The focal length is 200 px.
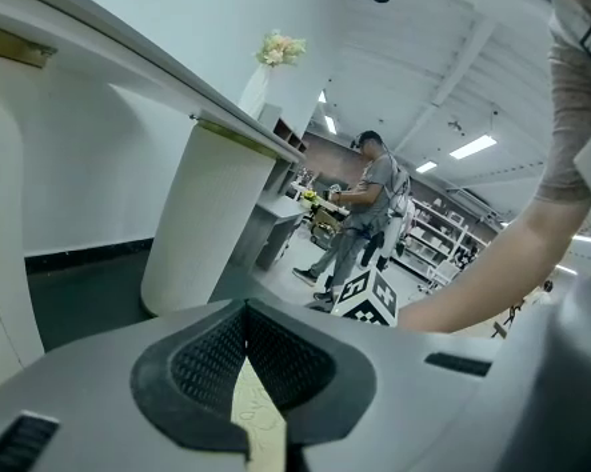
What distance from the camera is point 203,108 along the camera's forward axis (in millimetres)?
217

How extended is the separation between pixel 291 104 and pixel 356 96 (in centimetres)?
286.9

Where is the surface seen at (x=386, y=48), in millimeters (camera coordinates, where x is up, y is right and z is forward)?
(2260, 1310, 1896)

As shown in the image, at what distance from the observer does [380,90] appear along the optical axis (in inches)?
114.02

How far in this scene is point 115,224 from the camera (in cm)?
64.1

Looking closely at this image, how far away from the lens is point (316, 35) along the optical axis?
1210mm

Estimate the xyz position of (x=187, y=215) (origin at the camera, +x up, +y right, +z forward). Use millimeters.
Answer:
(54, -308, 519)

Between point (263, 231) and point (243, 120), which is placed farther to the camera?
point (263, 231)

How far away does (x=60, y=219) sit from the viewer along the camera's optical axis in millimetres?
402

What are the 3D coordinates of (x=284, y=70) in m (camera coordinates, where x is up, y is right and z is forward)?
(1.135, -0.016, 1.120)

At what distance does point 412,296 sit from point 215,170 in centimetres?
459.6

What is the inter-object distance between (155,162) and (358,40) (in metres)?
2.921

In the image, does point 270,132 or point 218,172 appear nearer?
point 270,132

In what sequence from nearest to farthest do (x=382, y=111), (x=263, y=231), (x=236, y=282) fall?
1. (x=236, y=282)
2. (x=263, y=231)
3. (x=382, y=111)

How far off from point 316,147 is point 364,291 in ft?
17.378

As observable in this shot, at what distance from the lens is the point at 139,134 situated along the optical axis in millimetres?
534

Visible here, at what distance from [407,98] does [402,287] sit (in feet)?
11.611

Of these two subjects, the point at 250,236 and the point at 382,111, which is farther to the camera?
the point at 382,111

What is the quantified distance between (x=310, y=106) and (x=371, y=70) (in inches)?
65.28

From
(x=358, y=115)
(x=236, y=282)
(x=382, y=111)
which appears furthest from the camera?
(x=358, y=115)

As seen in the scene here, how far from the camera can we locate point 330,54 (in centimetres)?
161.6

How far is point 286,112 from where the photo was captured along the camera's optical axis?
4.833ft

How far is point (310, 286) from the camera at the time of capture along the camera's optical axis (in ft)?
7.846
